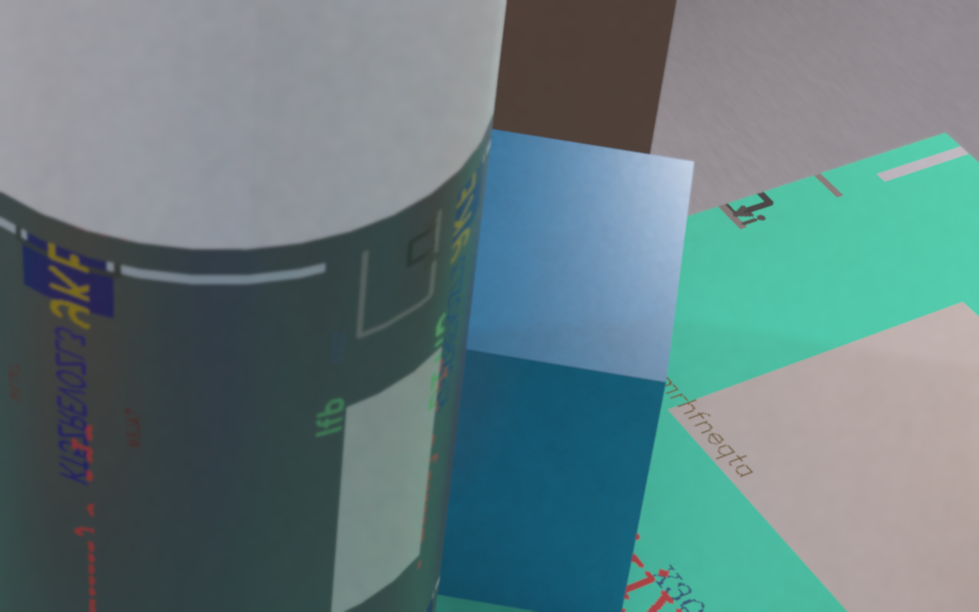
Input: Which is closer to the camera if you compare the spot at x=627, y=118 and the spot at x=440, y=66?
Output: The spot at x=440, y=66
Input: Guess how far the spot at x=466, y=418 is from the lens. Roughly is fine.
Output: 17 in
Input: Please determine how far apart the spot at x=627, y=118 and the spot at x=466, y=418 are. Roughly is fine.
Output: 12 in
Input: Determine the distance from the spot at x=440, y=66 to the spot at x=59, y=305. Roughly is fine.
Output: 2 in
